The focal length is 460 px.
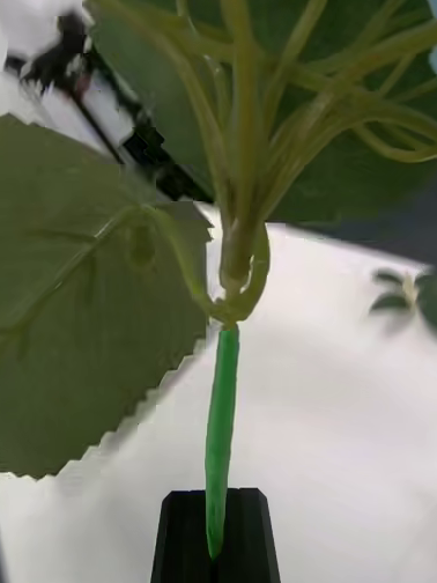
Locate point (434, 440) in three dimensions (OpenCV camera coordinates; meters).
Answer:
(0.223, 0.154, 0.478)

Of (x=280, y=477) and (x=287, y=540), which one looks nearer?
(x=287, y=540)

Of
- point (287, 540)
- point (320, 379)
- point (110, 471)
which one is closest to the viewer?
point (287, 540)

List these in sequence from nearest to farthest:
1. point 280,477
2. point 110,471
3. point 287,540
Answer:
1. point 287,540
2. point 280,477
3. point 110,471

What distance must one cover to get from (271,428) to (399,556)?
0.661 feet

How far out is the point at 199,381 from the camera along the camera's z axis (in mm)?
711

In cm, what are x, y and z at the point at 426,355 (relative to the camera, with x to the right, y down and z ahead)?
(24.3, 7.5, 54.0)

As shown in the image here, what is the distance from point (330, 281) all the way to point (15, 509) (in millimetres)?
636

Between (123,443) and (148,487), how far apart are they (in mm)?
101

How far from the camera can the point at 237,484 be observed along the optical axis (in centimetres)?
56.7

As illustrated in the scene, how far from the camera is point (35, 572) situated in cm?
64.9

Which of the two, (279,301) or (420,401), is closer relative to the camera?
(420,401)

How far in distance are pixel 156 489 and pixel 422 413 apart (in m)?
0.36

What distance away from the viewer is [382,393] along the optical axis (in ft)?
1.77

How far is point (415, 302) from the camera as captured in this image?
0.59 metres

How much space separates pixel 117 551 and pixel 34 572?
15.5cm

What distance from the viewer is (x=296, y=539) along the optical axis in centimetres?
48.9

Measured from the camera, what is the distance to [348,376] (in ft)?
1.90

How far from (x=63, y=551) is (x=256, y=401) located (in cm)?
34.9

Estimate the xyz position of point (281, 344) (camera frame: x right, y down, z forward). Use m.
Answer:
(0.091, 0.076, 0.669)

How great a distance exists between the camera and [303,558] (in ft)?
1.55

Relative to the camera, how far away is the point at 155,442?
68.1 centimetres

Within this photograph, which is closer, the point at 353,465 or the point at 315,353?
the point at 353,465
